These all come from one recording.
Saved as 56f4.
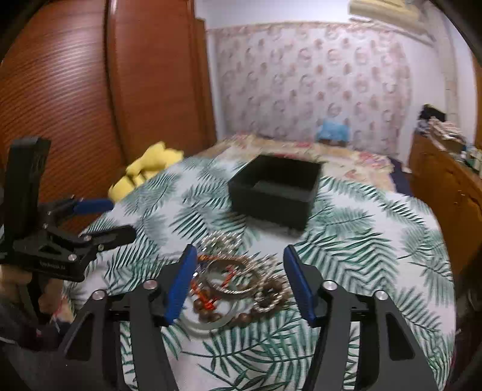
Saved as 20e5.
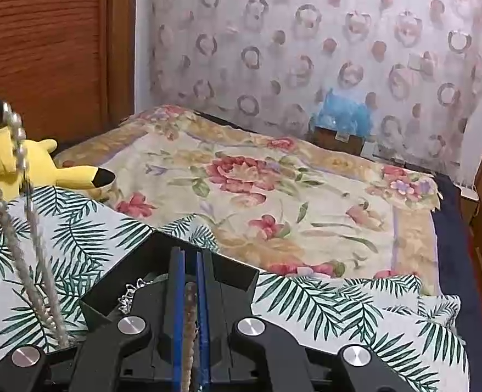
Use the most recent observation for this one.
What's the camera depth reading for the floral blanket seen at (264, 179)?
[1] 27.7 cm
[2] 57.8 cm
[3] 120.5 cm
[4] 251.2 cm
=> 3
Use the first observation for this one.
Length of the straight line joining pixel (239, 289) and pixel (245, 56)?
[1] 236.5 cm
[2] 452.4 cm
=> 1
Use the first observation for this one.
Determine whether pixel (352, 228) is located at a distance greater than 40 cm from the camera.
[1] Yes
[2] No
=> 2
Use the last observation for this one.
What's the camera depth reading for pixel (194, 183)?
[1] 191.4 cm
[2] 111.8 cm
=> 2
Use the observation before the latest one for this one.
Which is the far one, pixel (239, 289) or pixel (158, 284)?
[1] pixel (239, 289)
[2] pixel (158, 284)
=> 1
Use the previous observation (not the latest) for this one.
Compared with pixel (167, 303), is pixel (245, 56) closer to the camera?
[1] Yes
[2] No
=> 2
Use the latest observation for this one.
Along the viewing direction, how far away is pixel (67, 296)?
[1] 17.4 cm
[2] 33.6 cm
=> 2
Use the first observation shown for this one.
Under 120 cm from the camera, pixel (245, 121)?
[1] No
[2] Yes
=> 1
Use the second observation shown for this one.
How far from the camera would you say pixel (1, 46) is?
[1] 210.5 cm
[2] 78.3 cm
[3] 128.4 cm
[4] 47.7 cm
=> 2
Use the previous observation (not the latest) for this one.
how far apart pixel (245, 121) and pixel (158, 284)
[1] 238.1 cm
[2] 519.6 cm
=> 1
